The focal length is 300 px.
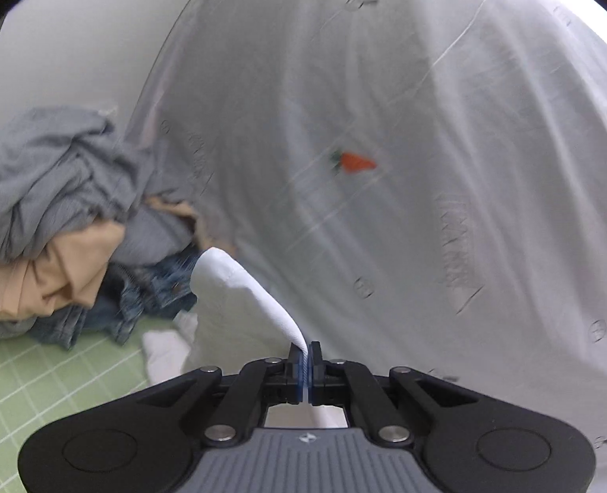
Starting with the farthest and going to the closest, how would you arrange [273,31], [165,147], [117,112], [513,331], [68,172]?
1. [165,147]
2. [117,112]
3. [273,31]
4. [513,331]
5. [68,172]

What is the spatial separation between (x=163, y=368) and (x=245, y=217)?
0.304 m

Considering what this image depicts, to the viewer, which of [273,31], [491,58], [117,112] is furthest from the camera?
[117,112]

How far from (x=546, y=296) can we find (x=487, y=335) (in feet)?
0.335

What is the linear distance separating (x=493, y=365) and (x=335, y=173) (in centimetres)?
36.7

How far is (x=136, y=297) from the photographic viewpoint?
302 mm

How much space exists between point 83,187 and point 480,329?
1.645 ft

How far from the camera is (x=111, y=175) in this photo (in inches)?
9.99

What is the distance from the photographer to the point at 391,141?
1.149 feet

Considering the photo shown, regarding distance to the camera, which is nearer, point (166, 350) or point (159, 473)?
point (159, 473)

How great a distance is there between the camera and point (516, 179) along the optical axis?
0.905 ft

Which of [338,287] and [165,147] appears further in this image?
[165,147]

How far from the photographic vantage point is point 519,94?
24.8cm

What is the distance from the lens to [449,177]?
1.053ft

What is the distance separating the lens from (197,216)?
1.418ft

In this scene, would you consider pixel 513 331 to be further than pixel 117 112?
No

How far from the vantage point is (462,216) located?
322mm

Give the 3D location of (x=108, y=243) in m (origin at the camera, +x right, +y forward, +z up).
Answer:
(-0.196, 0.248, 0.008)

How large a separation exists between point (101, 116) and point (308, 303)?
43.0 centimetres

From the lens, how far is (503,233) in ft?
0.972

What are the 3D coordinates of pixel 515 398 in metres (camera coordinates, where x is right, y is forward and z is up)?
(0.343, 0.331, -0.234)

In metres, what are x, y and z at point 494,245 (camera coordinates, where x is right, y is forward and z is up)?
(0.233, 0.305, 0.007)

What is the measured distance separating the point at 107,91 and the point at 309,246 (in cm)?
49.5
